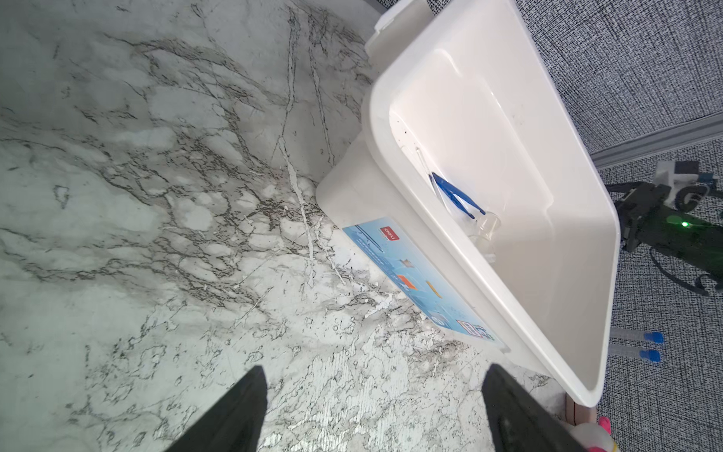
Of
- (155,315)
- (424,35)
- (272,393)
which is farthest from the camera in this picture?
(272,393)

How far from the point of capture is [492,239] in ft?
1.370

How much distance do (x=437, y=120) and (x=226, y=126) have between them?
10.12 inches

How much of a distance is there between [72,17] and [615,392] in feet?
3.421

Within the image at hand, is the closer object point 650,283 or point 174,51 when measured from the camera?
point 174,51

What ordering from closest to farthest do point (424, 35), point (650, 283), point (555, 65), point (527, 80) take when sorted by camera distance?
point (424, 35), point (527, 80), point (555, 65), point (650, 283)

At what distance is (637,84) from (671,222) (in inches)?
12.21

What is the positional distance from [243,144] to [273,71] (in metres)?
0.090

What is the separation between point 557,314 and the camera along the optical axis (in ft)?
0.974

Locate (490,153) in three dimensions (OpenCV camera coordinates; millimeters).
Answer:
(179, -93, 353)

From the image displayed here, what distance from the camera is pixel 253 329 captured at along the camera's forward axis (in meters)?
0.251

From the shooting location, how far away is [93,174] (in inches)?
8.39

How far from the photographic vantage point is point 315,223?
11.68 inches

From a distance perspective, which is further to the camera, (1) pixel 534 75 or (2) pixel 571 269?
(2) pixel 571 269

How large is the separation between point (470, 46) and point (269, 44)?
0.720 feet

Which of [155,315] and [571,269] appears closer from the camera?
[155,315]

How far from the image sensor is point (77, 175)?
0.685ft

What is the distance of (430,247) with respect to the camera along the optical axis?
0.631 ft

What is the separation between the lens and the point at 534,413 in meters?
0.066

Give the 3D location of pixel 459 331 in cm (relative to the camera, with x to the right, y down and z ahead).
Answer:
(12.0, 12.1, 31.0)

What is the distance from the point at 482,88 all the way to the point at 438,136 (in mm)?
84

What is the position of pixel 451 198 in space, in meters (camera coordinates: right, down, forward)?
(0.145, -0.040, 0.407)

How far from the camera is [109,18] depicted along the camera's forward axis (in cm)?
23.3
